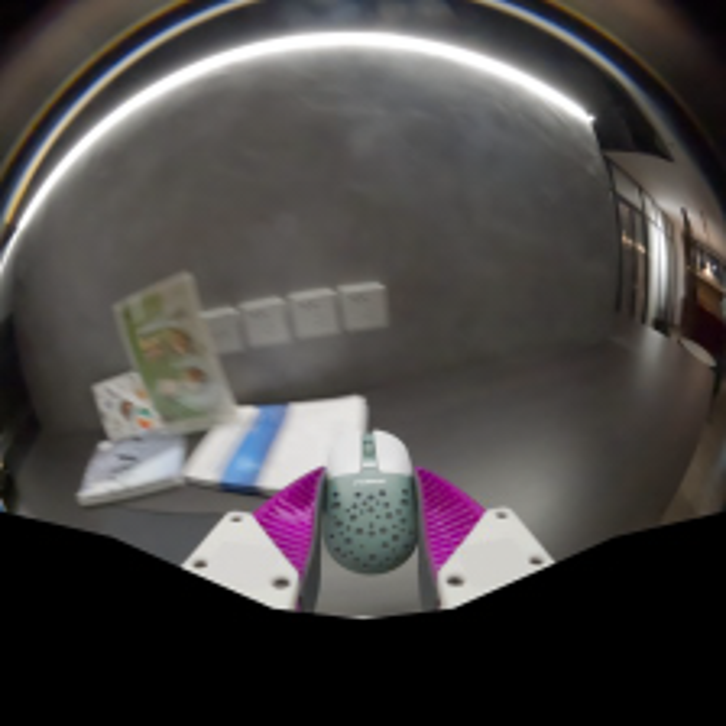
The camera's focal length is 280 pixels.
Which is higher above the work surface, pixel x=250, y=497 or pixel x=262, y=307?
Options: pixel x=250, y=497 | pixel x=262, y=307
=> pixel x=262, y=307
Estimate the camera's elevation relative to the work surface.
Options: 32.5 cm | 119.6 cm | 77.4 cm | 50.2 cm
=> 32.5 cm
